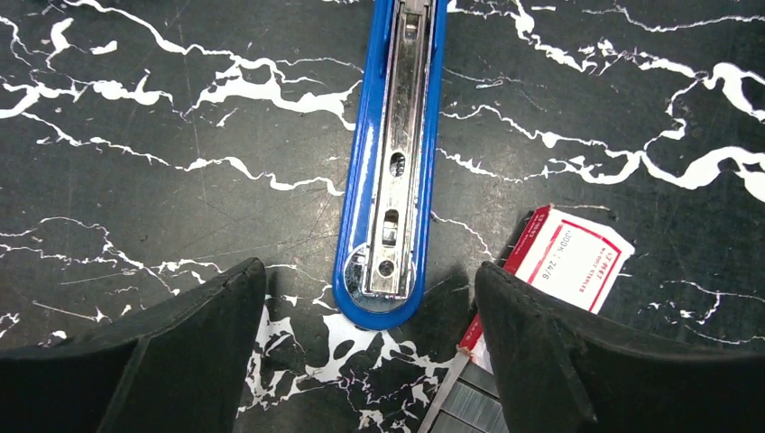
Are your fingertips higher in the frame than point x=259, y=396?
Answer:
Yes.
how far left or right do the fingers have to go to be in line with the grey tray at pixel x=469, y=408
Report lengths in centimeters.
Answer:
Right 4.0 centimeters.
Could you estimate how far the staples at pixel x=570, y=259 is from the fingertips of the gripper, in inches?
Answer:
Around 2.9 inches.
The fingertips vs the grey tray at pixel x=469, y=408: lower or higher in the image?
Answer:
Higher.
